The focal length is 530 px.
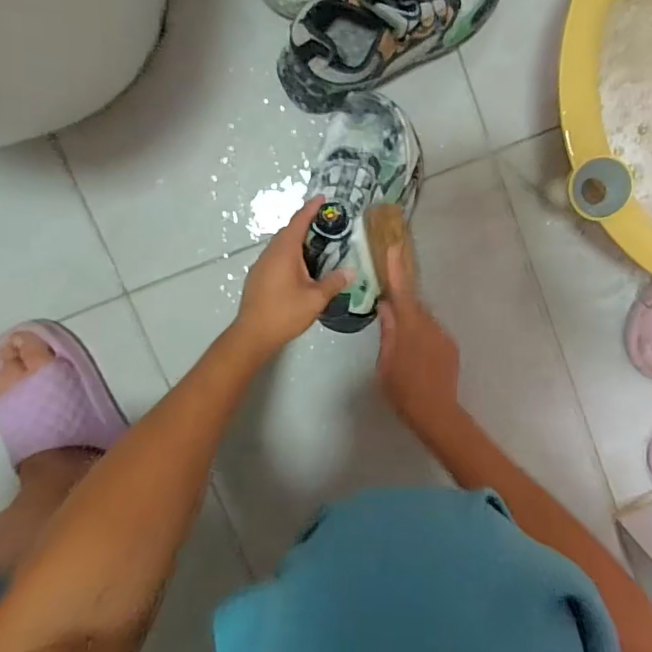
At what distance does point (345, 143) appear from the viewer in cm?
47.2

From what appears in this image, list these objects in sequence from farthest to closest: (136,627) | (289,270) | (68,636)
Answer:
1. (289,270)
2. (136,627)
3. (68,636)

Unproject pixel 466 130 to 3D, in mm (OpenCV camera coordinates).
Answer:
(141, -197, 506)

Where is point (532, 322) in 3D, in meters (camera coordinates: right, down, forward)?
(0.216, -0.005, 0.542)

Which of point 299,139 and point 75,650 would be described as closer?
point 75,650

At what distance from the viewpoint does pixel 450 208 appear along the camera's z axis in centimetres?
51.7

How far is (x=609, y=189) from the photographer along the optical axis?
1.260ft

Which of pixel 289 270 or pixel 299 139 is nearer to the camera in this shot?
pixel 289 270

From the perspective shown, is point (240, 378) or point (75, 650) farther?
point (240, 378)

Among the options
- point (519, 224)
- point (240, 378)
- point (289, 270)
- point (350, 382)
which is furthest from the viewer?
point (350, 382)

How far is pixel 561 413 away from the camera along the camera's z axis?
22.16 inches

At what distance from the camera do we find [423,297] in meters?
0.54

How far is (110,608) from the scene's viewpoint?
27.6 cm

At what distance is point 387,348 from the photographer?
1.569ft

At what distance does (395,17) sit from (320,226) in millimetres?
183

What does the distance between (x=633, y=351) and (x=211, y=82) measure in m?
0.51

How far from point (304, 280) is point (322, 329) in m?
0.12

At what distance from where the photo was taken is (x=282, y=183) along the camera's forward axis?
0.53 m

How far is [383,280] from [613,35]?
29.6cm

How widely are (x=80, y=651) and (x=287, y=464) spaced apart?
32.5cm

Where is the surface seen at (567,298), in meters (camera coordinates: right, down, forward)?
(0.251, -0.030, 0.533)

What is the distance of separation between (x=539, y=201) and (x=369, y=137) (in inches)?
7.42

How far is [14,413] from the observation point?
1.676 feet
